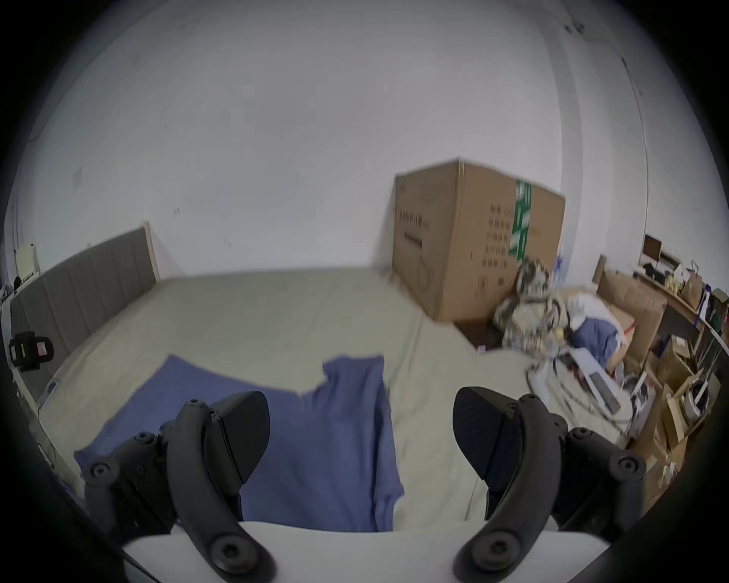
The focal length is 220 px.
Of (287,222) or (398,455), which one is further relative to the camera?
(287,222)

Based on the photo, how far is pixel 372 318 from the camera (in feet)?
2.279

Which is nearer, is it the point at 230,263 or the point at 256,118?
the point at 256,118

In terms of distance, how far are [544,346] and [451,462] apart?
42.8cm

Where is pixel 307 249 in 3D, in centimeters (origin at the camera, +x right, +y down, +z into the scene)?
(-30.5, -22.9, 110.9)

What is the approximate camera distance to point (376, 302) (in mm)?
794

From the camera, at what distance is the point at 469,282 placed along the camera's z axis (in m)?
0.625

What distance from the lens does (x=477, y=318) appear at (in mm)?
688

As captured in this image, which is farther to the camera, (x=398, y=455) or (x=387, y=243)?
(x=387, y=243)

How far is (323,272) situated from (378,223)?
15.40 inches

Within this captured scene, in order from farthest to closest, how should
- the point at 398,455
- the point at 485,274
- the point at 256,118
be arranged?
the point at 256,118 > the point at 485,274 > the point at 398,455

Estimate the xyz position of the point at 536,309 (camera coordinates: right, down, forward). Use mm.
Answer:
(511, 53, 508)

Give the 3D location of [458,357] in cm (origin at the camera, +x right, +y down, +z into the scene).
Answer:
(25.1, 17.4, 52.4)

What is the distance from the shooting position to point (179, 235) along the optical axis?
0.934 m

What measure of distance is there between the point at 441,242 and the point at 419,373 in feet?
1.276

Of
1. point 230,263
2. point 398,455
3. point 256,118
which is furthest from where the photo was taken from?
point 230,263

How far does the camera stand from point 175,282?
3.081 feet

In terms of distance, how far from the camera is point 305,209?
1.021 meters

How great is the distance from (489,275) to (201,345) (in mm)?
911

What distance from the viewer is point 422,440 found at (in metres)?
0.320

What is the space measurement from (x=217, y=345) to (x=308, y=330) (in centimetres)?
27.8

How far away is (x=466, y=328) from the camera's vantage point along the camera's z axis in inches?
25.56

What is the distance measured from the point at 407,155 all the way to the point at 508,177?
63.6 centimetres
